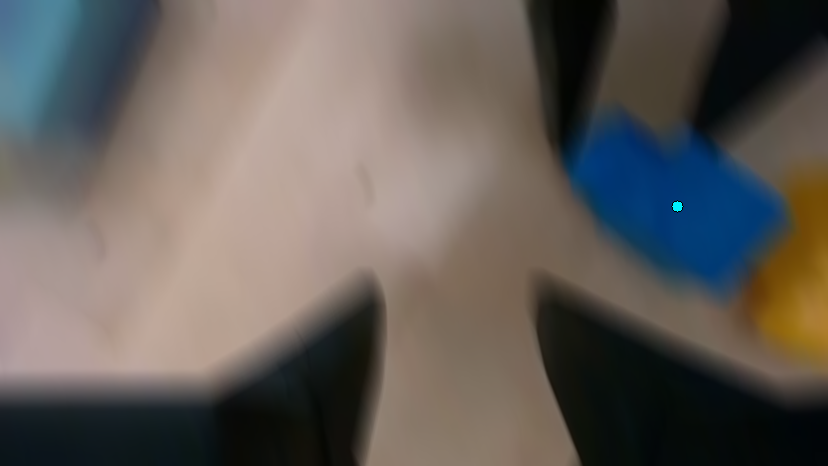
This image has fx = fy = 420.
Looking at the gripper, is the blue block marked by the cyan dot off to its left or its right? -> Pretty sure it's right.
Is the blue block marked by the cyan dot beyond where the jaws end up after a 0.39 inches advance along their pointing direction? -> yes
